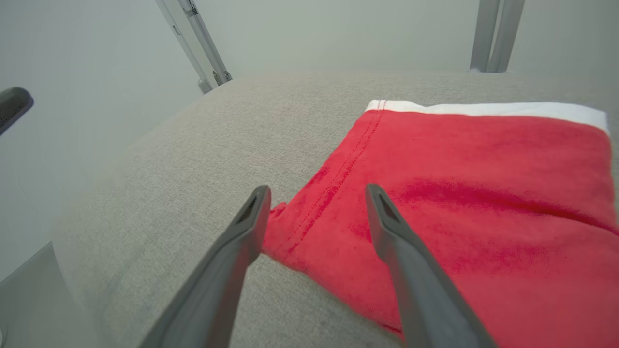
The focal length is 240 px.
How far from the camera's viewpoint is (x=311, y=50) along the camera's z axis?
0.777 meters

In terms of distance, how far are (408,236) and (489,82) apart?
0.300 m

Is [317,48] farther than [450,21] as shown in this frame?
Yes

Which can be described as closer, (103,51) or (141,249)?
(141,249)

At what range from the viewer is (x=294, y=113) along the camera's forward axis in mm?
330

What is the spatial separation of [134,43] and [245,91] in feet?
2.199

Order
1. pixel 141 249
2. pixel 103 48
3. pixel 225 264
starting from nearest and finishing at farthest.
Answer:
pixel 225 264 < pixel 141 249 < pixel 103 48

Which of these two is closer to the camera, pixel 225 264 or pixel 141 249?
pixel 225 264

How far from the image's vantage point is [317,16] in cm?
68.7

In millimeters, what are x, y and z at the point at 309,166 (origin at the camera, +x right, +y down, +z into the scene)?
(1, -5, 241)

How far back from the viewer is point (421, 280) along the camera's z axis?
6.3 cm

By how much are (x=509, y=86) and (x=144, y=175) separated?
1.571 ft

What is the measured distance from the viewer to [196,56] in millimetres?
1012

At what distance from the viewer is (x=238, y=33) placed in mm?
911

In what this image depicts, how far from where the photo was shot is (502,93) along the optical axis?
0.253 metres

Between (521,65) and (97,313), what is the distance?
798 millimetres

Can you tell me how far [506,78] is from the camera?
0.277m

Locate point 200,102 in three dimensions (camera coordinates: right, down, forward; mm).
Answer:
(-227, -145, 498)

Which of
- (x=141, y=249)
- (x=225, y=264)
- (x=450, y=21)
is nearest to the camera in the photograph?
(x=225, y=264)

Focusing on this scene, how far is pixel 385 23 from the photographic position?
0.599 meters

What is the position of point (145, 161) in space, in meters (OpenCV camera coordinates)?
(-0.255, -0.016, 0.369)

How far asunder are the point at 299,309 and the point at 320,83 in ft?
1.093

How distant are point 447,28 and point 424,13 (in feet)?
0.207
